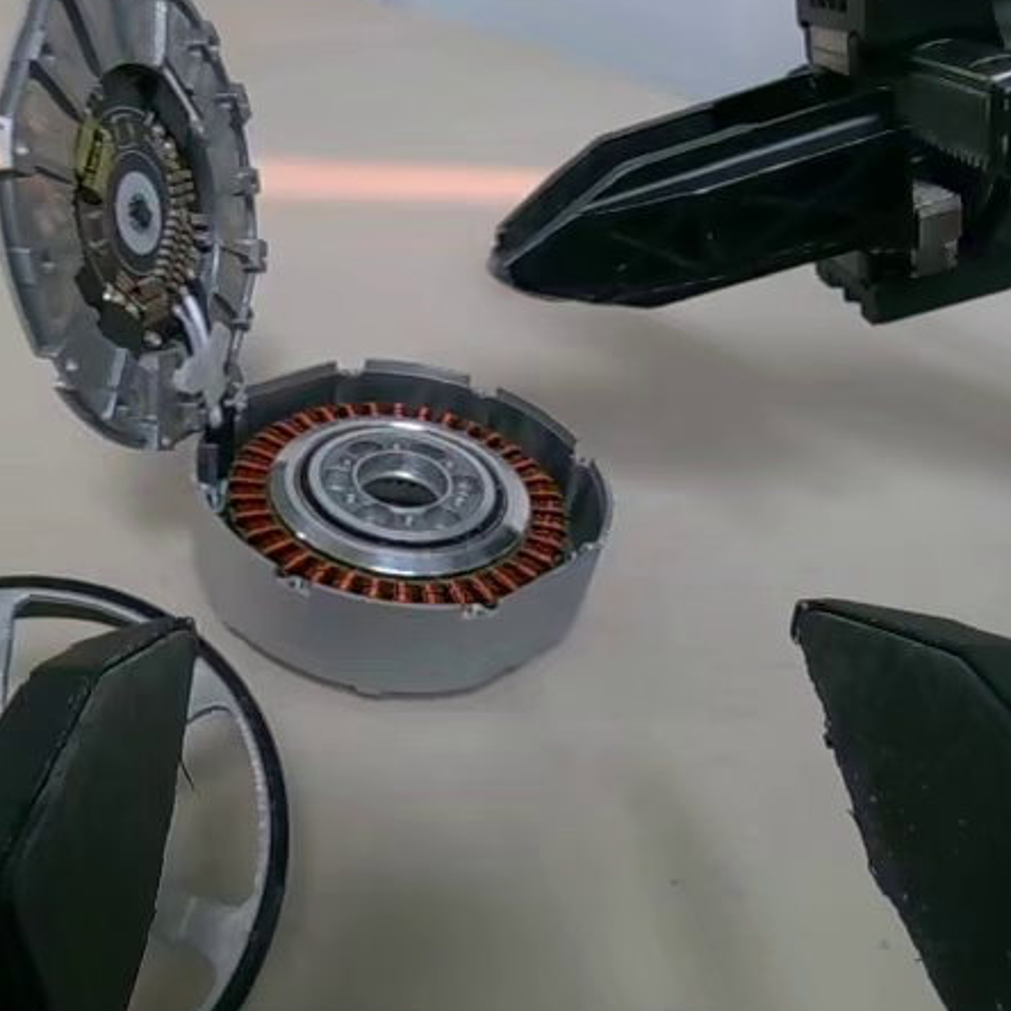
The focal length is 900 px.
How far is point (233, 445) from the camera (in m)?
0.197
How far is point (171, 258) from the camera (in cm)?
17.2
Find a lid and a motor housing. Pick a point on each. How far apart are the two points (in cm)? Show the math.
Lid: pixel (121, 201), depth ≈ 15.7 cm
Motor housing: pixel (395, 636), depth ≈ 16.8 cm
Difference in the image plane ≈ 9.1 cm
Depth difference = 16.8 − 15.7 = 1.1 cm
Total distance = √(difference in the image plane² + depth difference²) = √(9.1² + 1.1²) = 9.2 cm
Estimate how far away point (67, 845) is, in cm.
6.7
